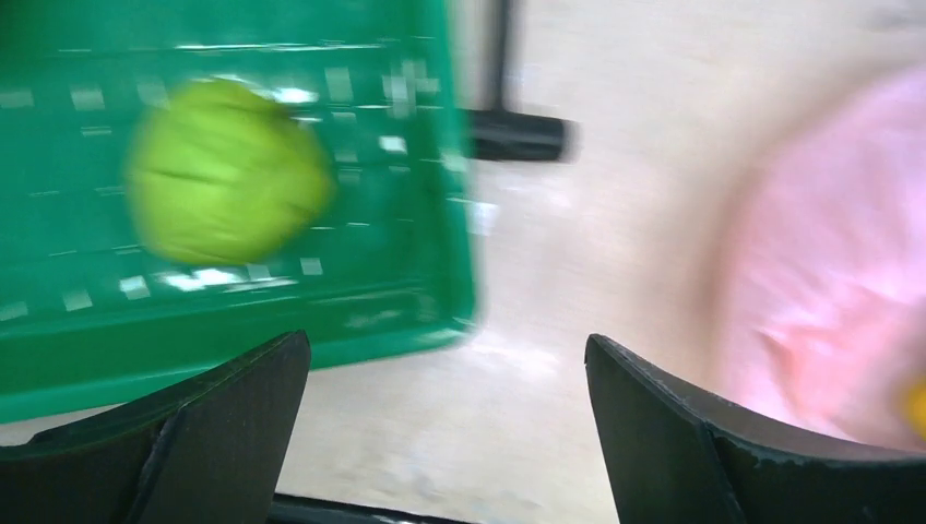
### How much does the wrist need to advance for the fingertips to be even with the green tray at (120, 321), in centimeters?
4.4 centimeters

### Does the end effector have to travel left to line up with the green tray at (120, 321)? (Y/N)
Y

